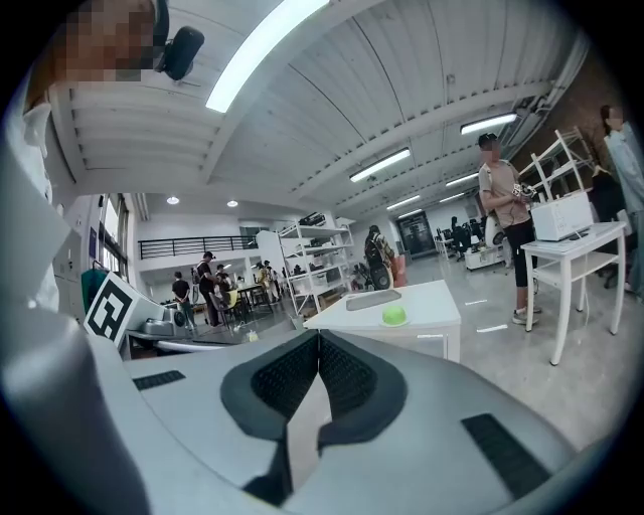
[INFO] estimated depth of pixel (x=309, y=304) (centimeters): 308.0
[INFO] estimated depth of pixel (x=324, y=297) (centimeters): 289.2
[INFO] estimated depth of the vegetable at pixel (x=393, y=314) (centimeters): 57.6
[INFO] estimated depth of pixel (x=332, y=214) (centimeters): 472.5
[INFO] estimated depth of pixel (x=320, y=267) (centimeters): 287.0
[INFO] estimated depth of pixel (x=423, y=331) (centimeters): 51.0
